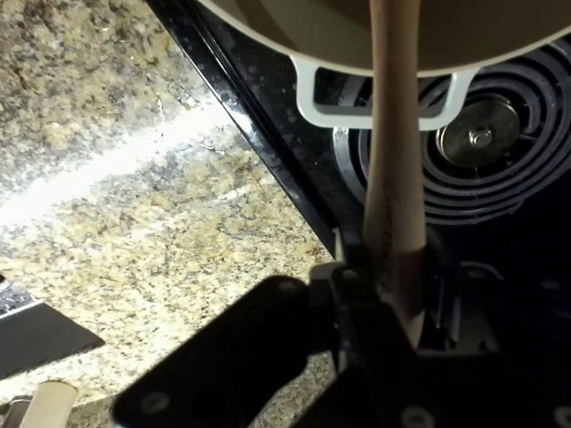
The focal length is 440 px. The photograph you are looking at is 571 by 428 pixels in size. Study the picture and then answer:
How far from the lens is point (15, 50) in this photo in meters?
0.364

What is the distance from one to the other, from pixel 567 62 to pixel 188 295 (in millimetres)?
480

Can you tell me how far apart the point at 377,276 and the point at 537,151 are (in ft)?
0.887

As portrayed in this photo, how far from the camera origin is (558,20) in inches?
7.14

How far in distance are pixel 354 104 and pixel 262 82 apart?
7.0 centimetres

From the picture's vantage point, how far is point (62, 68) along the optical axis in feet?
1.222

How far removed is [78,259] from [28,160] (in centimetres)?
14.3

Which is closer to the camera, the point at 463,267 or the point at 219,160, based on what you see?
the point at 463,267

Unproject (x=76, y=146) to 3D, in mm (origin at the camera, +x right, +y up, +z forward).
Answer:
(-196, 64, 425)

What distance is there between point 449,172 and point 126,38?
282mm

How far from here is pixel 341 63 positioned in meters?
0.183

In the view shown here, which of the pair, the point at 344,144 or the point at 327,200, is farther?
the point at 327,200

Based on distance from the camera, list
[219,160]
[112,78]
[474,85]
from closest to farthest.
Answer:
1. [474,85]
2. [112,78]
3. [219,160]

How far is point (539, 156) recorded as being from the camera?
0.344 metres

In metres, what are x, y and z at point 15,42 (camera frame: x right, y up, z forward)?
(-0.213, 0.136, 0.359)

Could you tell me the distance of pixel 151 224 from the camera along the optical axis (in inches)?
19.46

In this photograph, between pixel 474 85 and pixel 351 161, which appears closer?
pixel 474 85

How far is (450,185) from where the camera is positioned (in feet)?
1.199

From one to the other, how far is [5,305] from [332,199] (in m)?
0.768

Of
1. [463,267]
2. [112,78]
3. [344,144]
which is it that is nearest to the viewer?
[463,267]

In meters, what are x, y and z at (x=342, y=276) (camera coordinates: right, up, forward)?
(0.017, -0.018, 0.128)

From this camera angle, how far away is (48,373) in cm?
72.9

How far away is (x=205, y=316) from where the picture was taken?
2.009 feet
